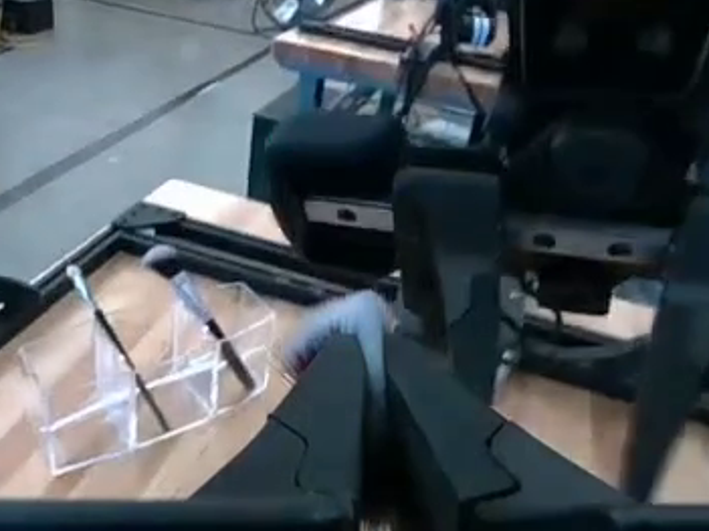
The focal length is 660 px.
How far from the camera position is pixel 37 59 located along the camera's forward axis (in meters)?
3.85

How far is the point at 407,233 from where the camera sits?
188 mm

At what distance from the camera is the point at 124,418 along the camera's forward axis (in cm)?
50.5

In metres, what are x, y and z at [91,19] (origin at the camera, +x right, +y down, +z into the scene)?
(-2.002, -1.879, 4.838)

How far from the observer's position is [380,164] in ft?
0.65

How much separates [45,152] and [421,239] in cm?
301.5

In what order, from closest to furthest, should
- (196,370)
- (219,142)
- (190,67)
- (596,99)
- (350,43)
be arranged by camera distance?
(596,99), (196,370), (350,43), (219,142), (190,67)

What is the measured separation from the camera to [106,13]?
16.352ft

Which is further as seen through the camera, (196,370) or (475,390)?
(196,370)

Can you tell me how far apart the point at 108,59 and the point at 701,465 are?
13.813 ft

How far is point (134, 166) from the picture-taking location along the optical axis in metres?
2.83

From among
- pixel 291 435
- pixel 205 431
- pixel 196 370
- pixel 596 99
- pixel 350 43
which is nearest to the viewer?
pixel 291 435

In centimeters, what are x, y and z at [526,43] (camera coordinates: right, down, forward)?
(4.5, -5.8, 17.3)

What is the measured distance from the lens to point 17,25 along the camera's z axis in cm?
419.0

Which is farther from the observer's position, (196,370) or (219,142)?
(219,142)

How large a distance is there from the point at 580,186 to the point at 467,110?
1.43m

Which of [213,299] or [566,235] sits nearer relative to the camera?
[566,235]

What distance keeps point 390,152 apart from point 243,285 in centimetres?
49.9

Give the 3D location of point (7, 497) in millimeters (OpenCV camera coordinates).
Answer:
(-237, 159, 432)

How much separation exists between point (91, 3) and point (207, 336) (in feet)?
17.94

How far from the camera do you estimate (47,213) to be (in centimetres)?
240.3

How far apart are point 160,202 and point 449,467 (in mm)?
757

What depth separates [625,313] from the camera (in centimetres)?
73.6
